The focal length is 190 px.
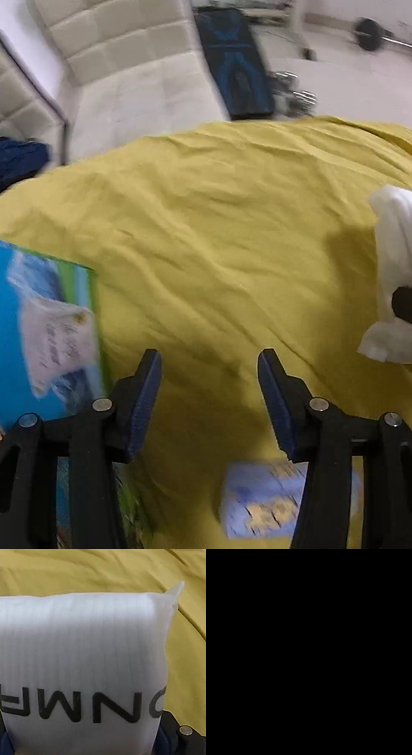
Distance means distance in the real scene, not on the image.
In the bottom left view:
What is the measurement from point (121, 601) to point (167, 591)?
2.85 inches

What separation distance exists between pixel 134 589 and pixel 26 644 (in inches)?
3.55

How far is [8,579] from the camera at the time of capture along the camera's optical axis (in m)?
0.132

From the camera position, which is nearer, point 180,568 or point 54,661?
point 54,661

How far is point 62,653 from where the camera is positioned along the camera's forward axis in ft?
0.217

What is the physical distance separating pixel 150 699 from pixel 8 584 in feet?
0.452

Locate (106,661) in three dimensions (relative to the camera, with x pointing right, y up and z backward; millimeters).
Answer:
(1, -3, -66)

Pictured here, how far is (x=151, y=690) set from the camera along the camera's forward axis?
0.069m

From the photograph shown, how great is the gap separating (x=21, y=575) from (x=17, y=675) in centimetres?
10.1

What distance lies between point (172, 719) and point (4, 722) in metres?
0.084

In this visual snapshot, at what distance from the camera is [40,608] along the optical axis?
0.223 feet

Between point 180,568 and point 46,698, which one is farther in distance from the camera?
point 180,568

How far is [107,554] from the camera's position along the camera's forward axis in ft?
0.418

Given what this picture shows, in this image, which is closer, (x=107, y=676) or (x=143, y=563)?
(x=107, y=676)

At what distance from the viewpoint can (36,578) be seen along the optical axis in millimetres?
130

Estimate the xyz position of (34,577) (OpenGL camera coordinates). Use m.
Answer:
(-0.053, 0.059, -0.131)

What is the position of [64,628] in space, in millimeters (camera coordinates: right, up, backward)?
(-14, 8, -65)

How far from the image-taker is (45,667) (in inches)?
2.64

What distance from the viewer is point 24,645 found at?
6.6cm

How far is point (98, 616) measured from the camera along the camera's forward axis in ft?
0.214
